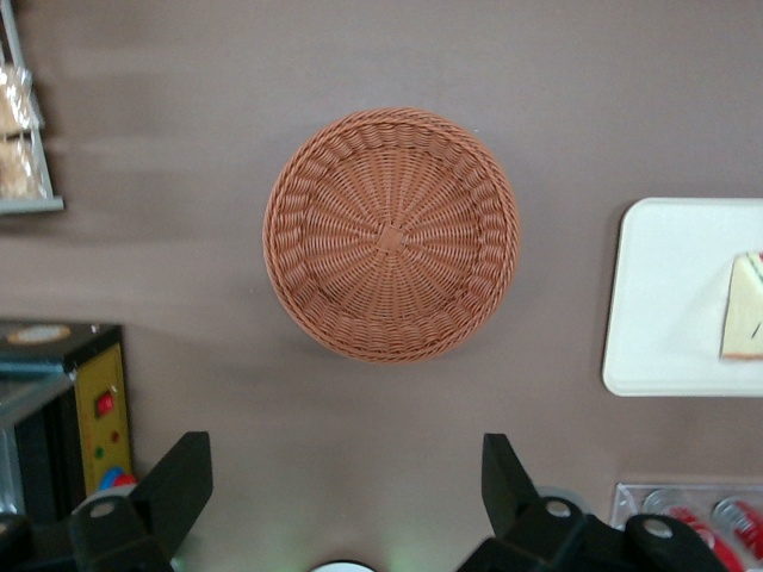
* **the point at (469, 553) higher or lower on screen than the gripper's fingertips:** lower
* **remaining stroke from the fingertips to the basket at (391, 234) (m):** 0.416
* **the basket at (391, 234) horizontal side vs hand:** right
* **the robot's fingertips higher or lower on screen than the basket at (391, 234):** lower
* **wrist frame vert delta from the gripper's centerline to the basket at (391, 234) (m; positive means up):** +0.055
